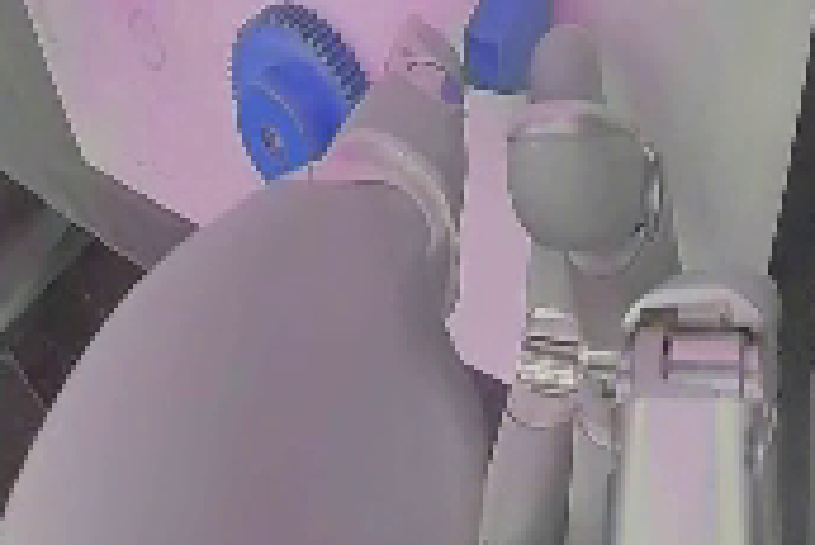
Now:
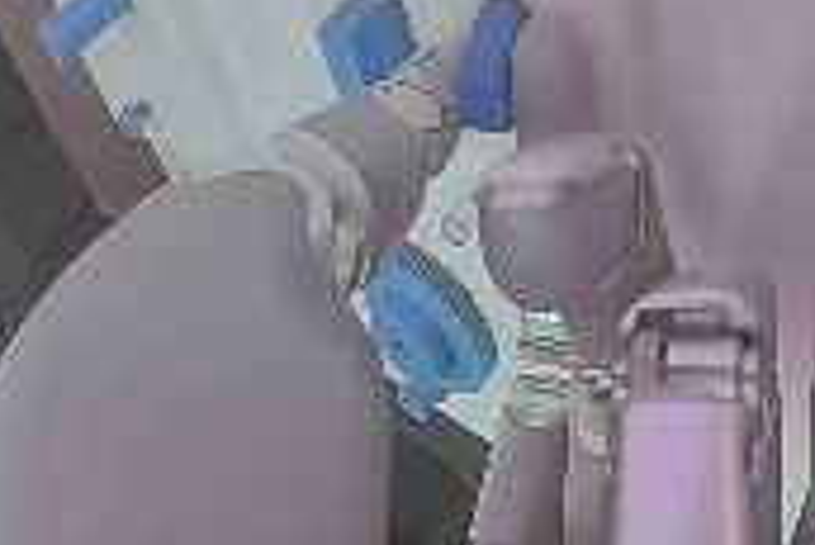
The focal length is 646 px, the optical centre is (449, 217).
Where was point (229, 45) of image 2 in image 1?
out of view
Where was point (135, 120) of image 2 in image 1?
out of view
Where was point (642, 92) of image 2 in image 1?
out of view
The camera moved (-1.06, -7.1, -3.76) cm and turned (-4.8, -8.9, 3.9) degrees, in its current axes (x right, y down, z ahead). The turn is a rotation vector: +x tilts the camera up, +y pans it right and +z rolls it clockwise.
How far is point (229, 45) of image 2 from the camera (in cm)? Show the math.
Match in image 1: out of view, so can't triangulate
Estimated depth ≈ 22.4 cm
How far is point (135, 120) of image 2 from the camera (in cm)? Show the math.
Match in image 1: out of view, so can't triangulate
Estimated depth ≈ 28.9 cm
